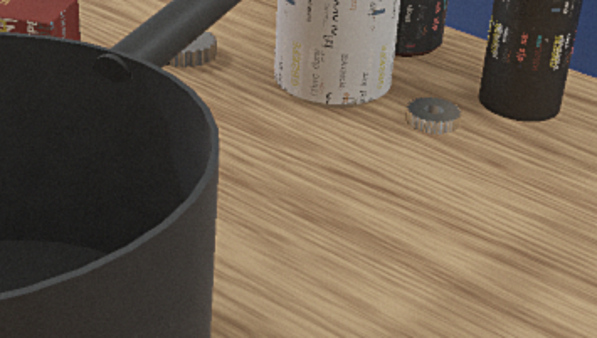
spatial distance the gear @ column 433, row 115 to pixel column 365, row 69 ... 54 millimetres
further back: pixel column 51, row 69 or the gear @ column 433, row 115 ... the gear @ column 433, row 115
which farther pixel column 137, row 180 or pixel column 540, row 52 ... pixel column 540, row 52
